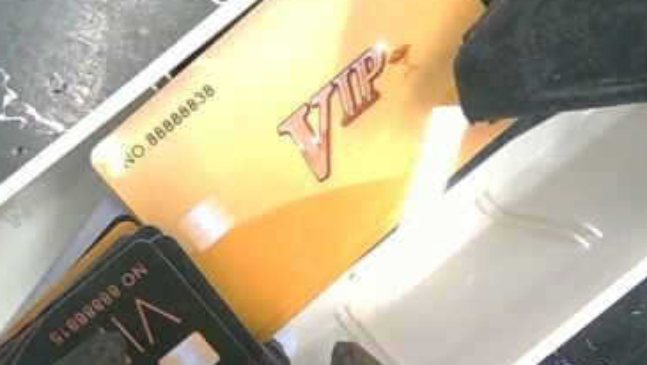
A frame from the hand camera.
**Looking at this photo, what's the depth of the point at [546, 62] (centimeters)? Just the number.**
13.0

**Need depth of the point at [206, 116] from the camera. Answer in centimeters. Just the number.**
16.3

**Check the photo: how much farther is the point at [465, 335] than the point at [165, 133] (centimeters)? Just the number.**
2.8

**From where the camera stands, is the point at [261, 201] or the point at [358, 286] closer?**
point at [261, 201]

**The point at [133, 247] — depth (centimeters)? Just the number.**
15.4

